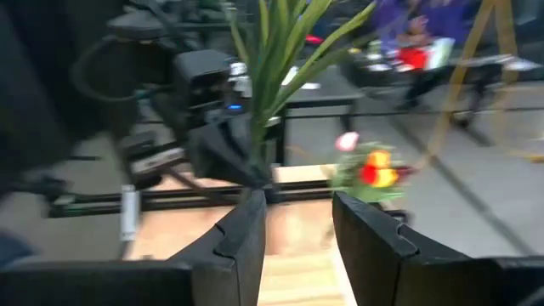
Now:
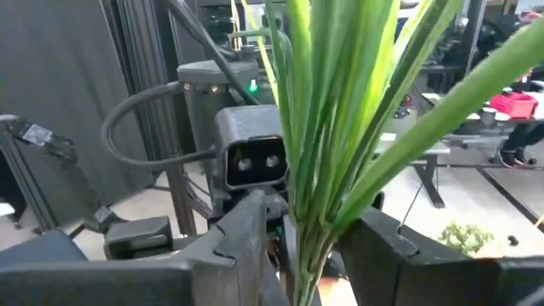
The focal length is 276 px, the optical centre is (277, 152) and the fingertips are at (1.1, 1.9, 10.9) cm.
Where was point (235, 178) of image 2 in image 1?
[194, 101]
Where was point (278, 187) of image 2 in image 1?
[219, 104]
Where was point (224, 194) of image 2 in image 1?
[187, 113]
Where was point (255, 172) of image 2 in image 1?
[205, 96]
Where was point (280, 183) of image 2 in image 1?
[220, 101]
